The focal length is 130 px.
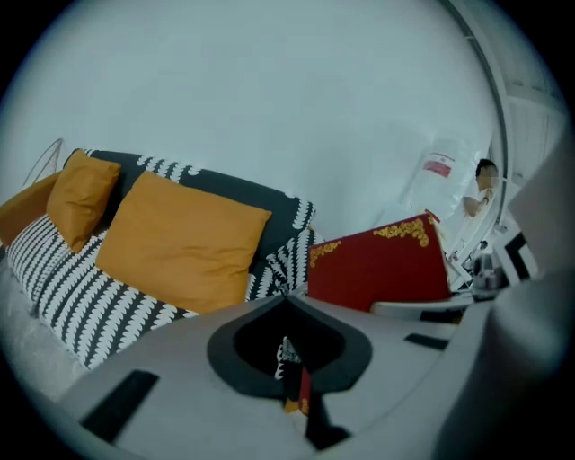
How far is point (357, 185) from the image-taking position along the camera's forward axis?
57.1cm

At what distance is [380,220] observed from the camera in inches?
24.89

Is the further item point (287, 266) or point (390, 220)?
point (390, 220)

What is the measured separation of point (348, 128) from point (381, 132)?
0.17 m

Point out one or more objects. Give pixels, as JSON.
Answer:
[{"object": "red cover", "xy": [378, 265]}]

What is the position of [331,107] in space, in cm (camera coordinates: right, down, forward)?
(16.8, -46.0, 39.2)

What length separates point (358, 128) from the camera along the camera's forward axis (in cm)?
44.0

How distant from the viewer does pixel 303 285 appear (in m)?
0.36

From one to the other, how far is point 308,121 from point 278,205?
338 millimetres

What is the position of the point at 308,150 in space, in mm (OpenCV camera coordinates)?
(83, -305, 475)

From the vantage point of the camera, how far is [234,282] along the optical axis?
0.32 metres

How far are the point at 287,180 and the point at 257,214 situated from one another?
19.8 cm

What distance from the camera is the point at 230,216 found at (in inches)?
14.89

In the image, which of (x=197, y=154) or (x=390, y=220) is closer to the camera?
(x=197, y=154)

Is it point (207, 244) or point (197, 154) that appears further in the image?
point (197, 154)

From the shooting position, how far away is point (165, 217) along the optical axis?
0.29 m

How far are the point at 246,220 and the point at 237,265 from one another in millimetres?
138

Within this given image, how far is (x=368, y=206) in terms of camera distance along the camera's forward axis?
0.63 meters
